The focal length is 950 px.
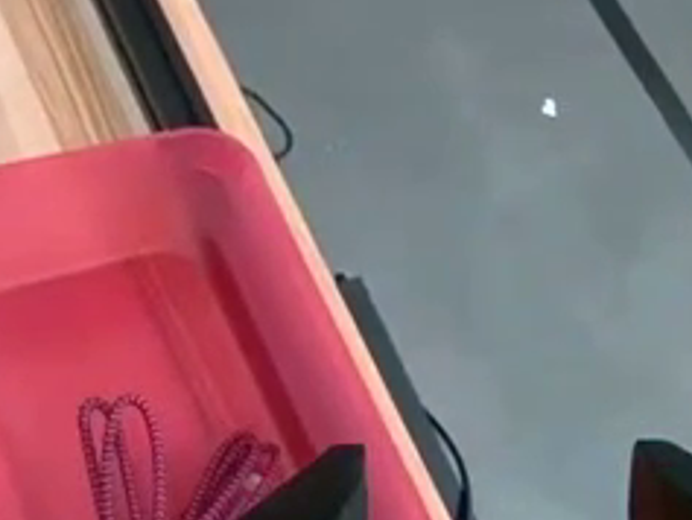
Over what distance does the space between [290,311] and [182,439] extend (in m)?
0.060

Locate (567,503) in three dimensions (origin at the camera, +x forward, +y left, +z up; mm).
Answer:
(1368, -330, -361)

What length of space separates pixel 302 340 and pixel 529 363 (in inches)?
46.44

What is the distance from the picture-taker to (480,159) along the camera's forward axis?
5.395ft

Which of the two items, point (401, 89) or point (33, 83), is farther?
point (401, 89)

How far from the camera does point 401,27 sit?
1740 millimetres

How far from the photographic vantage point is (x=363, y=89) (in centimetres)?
163.9

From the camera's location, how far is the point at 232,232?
0.357 m

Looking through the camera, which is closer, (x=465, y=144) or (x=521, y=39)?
(x=465, y=144)

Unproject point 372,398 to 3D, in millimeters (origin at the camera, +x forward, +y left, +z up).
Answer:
(313, -9, -46)

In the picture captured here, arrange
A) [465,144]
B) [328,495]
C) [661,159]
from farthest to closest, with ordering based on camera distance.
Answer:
[661,159] > [465,144] > [328,495]

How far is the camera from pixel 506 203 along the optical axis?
5.298ft

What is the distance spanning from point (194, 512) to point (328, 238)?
3.770ft

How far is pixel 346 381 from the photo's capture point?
0.324 meters

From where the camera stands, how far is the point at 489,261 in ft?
5.059

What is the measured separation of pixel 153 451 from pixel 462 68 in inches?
58.61

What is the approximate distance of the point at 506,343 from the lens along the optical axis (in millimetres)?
1477

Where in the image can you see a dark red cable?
[162, 492]
